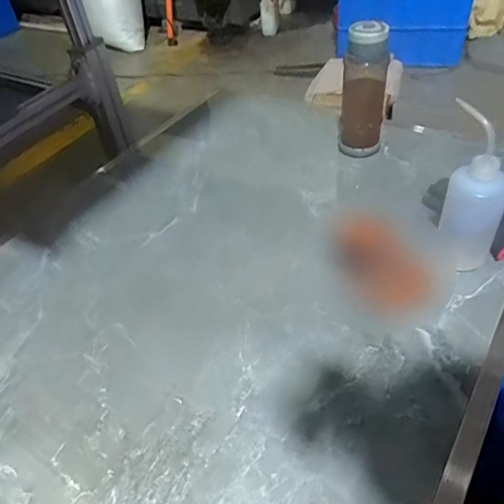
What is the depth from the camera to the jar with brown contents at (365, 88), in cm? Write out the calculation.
Opposite edges: (369, 20), (359, 157)
True span across the view ≈ 25.9 cm
Apparent span = √((369 − 359)² + (157 − 20)²) = 137 px
Focal length ≈ 450 px
Distance from the camera = focal length × true span / apparent span = 450 × 25.9 / 137 = 85.1 cm
